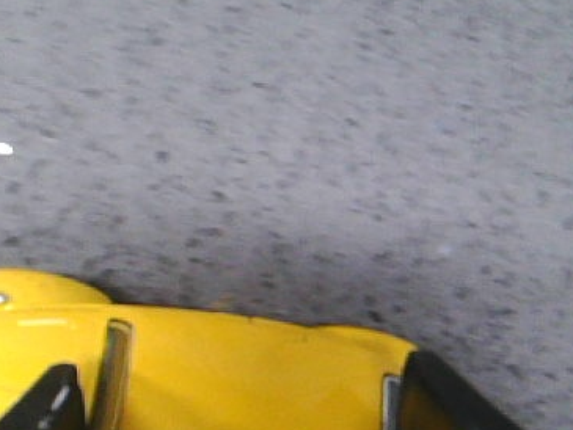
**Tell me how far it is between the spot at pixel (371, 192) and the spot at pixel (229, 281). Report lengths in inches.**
Approx. 1.6 inches.

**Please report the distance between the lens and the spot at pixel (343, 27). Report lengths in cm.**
Approx. 19.6 centimetres.

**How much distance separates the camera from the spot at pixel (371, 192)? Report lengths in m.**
Approx. 0.182 metres.

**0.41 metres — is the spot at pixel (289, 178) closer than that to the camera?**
Yep.

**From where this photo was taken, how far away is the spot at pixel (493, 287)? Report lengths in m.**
Approx. 0.179 metres.

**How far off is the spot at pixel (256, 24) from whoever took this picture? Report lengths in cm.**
Approx. 19.2 centimetres.

